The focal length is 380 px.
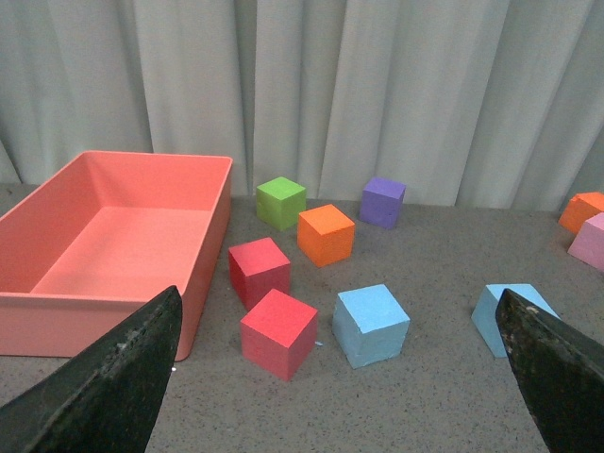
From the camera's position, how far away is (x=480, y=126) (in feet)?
2.207

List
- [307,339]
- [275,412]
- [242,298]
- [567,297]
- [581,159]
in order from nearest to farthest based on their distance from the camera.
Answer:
[275,412]
[307,339]
[242,298]
[567,297]
[581,159]

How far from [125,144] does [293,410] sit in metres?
0.549

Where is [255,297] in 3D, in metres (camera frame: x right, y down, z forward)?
(-0.058, 0.082, 0.469)

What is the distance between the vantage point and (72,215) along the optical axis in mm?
568

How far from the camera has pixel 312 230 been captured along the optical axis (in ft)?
1.772

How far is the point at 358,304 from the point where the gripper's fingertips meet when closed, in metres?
0.321

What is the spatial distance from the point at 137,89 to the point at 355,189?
42.5 centimetres

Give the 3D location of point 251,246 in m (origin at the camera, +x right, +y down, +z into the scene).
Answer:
(-0.065, 0.019, 0.489)

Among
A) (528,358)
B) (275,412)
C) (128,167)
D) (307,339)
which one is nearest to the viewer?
(528,358)

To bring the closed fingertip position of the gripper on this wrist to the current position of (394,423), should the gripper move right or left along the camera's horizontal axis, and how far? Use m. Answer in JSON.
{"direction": "right", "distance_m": 0.081}

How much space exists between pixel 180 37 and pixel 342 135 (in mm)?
299

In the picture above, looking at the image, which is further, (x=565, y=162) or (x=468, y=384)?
(x=565, y=162)

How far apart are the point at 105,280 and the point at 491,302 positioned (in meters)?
0.494

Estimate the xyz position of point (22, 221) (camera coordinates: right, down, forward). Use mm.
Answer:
(-345, -13, 461)

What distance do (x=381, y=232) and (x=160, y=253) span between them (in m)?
0.358

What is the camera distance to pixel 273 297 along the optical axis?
41.5cm

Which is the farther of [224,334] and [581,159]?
[581,159]

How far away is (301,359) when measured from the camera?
40.7cm

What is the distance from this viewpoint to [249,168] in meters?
0.708

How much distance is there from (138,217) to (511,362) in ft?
2.093

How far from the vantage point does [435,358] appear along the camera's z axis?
0.433 meters

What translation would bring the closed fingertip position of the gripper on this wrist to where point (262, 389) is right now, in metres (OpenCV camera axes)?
(-0.050, 0.144, 0.286)

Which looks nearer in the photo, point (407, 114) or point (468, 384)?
point (468, 384)

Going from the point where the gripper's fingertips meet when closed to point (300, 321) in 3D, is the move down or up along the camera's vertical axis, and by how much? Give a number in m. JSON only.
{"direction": "down", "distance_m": 0.074}

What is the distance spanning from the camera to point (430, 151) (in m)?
0.676

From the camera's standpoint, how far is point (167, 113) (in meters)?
0.649
